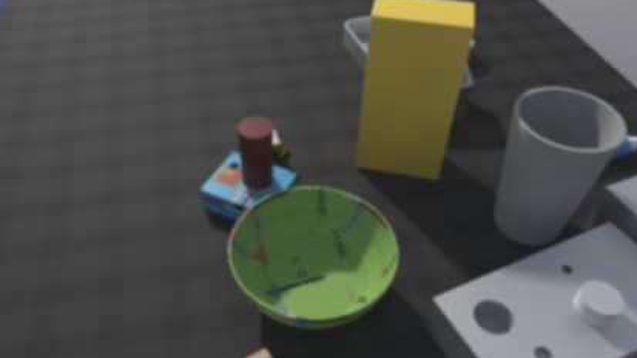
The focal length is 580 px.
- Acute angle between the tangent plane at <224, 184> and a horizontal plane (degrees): 0
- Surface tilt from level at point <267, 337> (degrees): 0
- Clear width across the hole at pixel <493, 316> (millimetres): 25
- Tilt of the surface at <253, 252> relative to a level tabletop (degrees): 54
